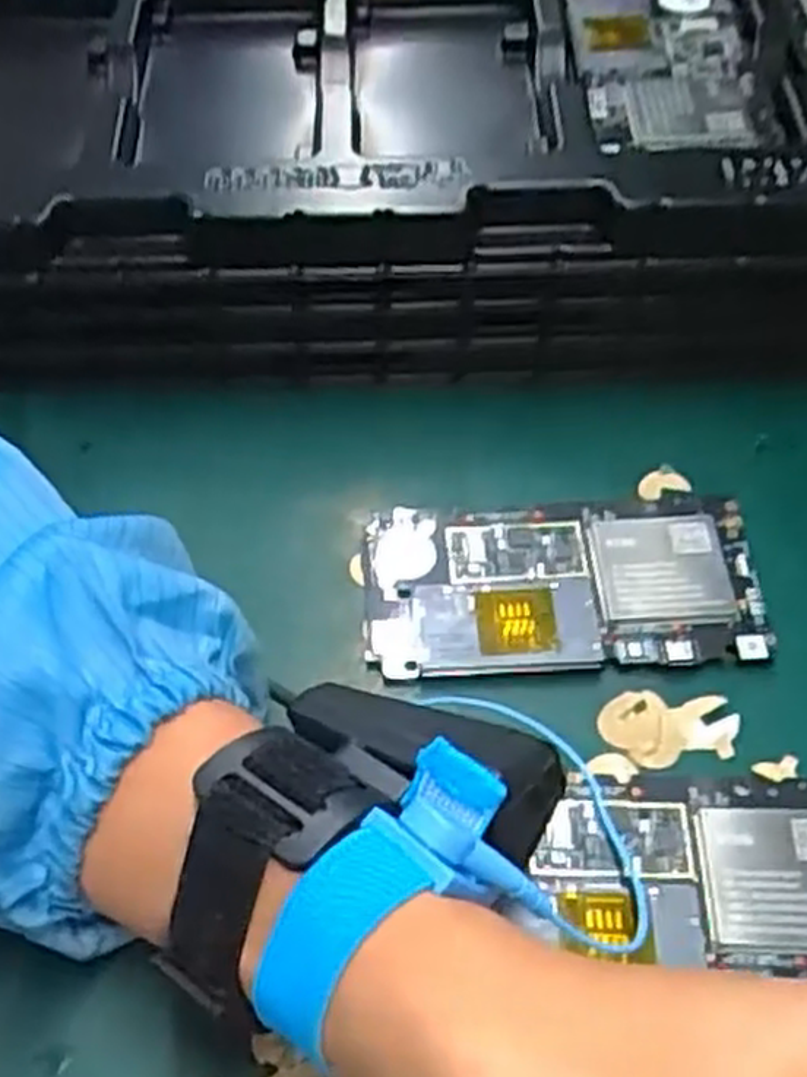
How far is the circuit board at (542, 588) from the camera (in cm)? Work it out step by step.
Edge pixels: (365, 598), (758, 580)
Physical size ≈ 12.9 cm
Apparent size = √((758 - 365)² + (598 - 580)²) = 393 px
Focal length ≈ 1080 px
Distance from the camera = focal length × physical size / apparent size = 1080 × 12.9 / 393 = 35.5 cm
